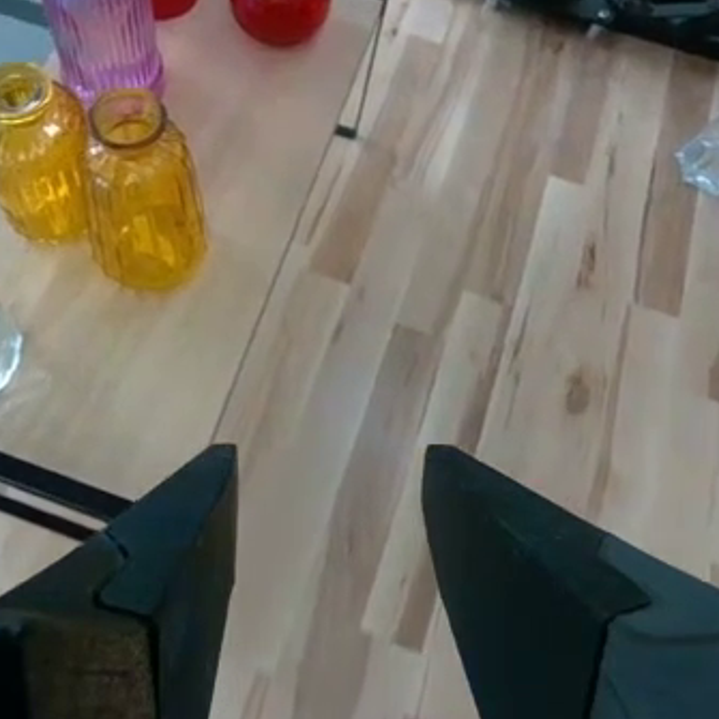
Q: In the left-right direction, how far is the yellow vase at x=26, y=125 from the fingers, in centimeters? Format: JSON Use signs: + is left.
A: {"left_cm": 13.1}
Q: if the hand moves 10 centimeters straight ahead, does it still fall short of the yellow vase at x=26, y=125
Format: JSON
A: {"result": true}
